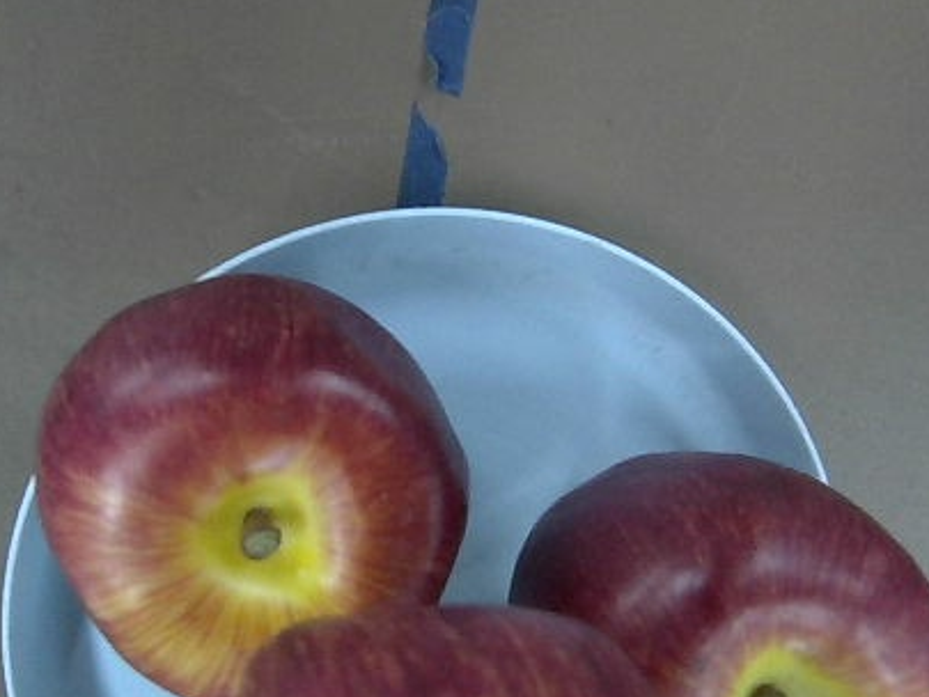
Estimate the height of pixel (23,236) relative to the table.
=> 0.0 centimeters
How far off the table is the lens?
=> 23.8 centimeters
